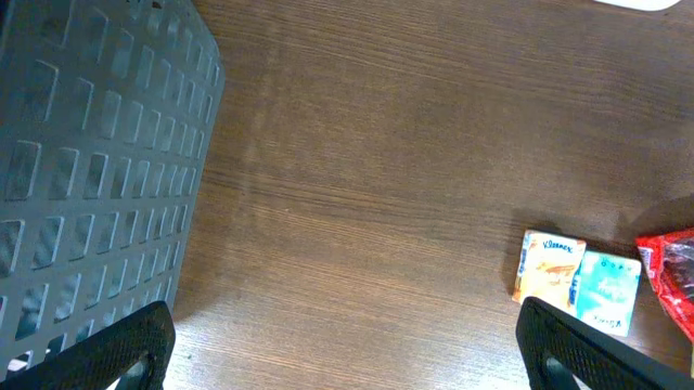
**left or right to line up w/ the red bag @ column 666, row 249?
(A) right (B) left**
(A)

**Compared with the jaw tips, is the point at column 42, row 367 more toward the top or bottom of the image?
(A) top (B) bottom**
(B)

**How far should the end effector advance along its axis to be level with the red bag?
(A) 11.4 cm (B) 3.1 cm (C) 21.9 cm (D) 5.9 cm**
(C)

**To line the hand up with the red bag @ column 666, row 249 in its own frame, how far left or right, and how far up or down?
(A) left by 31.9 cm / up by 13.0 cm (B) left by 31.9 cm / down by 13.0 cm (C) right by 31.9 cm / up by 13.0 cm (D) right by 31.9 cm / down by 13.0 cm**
(D)

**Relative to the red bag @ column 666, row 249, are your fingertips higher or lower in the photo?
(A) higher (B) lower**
(B)

